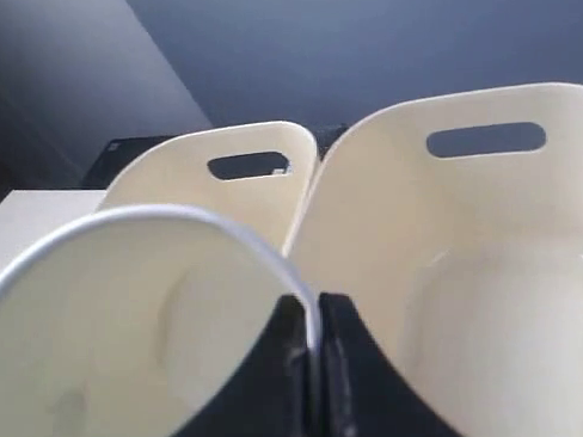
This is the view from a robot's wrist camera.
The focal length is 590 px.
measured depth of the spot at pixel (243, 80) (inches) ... 39
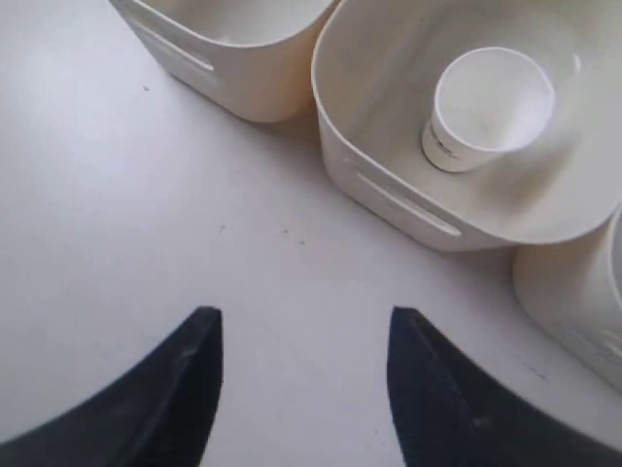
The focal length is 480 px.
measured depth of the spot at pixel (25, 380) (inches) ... 14
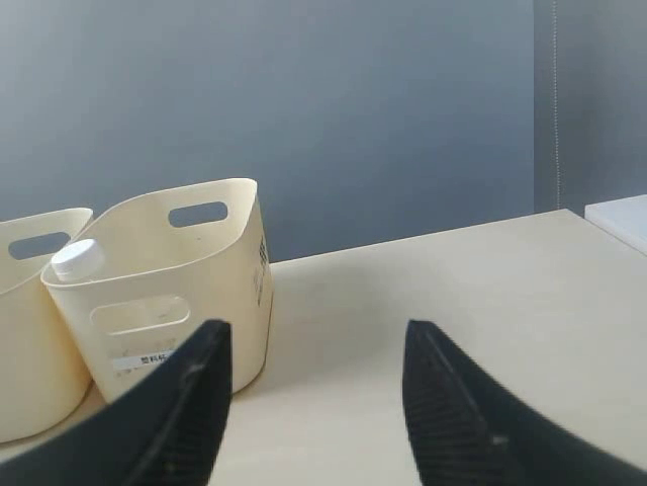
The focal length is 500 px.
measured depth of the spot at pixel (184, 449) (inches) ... 3
